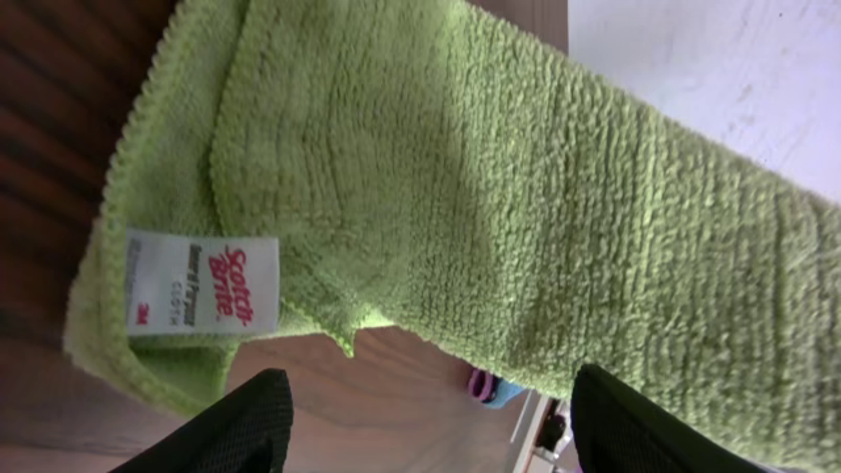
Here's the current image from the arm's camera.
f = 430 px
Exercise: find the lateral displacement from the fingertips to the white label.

Left: 4.7 centimeters.

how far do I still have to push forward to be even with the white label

0.7 centimeters.

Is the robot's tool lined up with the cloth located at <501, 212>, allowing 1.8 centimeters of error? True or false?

False.

